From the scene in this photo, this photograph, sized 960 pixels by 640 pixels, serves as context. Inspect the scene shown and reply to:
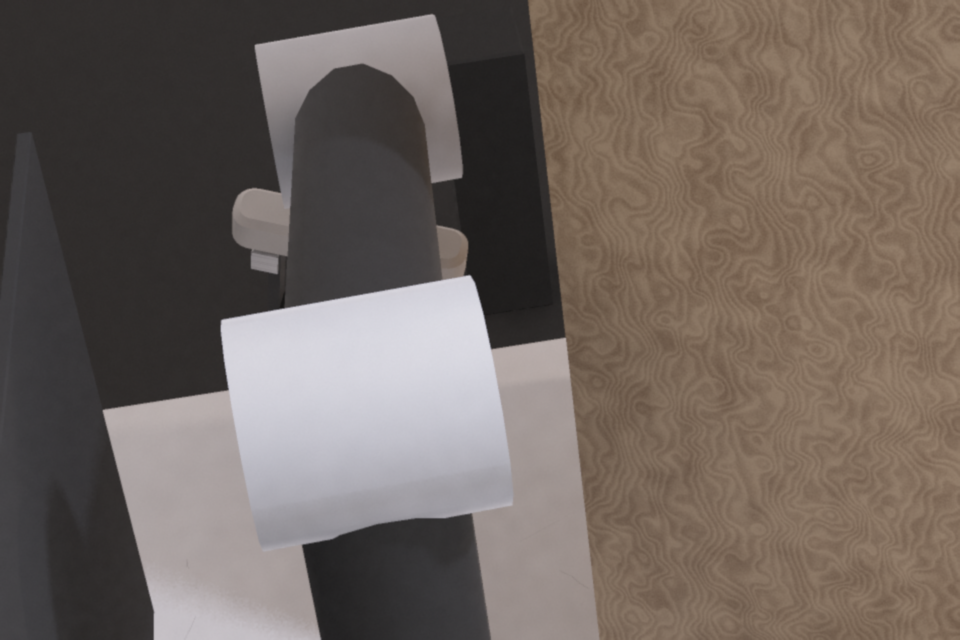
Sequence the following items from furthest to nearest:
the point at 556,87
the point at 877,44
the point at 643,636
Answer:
1. the point at 643,636
2. the point at 556,87
3. the point at 877,44

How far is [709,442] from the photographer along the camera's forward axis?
4.276ft

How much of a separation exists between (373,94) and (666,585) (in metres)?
0.33

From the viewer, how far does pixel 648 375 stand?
1.29 meters

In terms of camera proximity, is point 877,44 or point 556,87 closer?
point 877,44

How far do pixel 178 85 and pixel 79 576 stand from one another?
3.07 meters

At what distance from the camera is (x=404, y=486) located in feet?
3.34

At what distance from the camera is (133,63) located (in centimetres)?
425.4

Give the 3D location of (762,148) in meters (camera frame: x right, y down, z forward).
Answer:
(0.140, -0.085, 1.176)

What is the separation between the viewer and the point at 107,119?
409.7cm

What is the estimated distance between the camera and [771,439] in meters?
1.28

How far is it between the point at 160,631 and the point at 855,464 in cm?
55.2

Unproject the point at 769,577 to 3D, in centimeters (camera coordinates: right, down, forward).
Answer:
(16.4, 14.6, 134.3)

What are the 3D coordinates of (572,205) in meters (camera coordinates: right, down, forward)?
(0.049, -0.060, 1.248)

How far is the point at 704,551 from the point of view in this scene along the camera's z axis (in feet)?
4.44

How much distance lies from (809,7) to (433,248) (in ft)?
0.75

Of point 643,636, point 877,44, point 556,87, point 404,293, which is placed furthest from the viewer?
point 643,636

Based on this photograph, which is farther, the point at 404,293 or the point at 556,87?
the point at 556,87

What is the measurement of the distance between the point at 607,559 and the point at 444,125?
11.02 inches

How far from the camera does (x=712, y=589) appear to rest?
53.86 inches

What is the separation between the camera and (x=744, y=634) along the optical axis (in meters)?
1.38

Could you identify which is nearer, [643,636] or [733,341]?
[733,341]

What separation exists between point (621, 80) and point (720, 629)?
0.37 metres
